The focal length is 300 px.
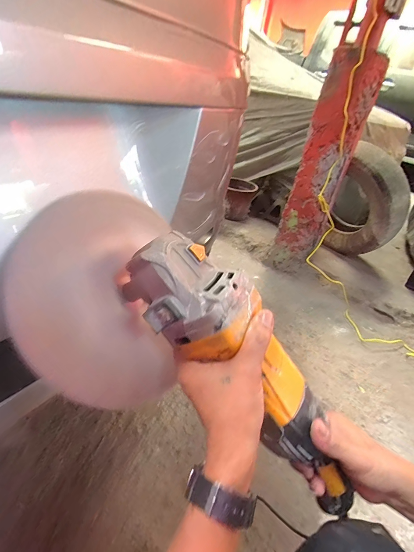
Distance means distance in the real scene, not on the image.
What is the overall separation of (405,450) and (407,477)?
0.668m

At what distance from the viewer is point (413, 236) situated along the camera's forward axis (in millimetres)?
1805

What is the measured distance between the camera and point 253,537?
639mm

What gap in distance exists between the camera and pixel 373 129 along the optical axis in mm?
1702

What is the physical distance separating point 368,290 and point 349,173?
0.540m

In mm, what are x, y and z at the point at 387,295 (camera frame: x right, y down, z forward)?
(831, 92, 1366)

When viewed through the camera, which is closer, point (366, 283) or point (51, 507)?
point (51, 507)

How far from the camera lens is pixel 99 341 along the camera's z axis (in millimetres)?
298

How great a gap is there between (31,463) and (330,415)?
28.33 inches

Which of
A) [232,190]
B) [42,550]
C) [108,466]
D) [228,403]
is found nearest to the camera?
[228,403]

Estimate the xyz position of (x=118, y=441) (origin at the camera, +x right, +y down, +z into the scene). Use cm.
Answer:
(-23.3, 43.3, 77.4)

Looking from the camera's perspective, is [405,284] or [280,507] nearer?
[280,507]

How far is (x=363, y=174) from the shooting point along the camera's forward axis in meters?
1.289

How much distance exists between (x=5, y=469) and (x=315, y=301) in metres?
1.221

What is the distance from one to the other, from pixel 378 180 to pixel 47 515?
1.547 m

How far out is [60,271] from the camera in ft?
0.964

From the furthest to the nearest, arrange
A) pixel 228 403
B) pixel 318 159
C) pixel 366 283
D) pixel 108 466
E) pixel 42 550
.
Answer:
1. pixel 366 283
2. pixel 318 159
3. pixel 108 466
4. pixel 42 550
5. pixel 228 403

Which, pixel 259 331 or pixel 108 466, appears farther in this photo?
pixel 108 466

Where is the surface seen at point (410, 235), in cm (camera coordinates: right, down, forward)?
(127.7, -25.4, 185.4)

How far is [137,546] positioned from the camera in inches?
23.97

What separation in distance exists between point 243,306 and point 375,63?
1.218 meters

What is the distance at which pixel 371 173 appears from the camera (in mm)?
1263

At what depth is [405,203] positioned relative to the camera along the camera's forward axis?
1278mm
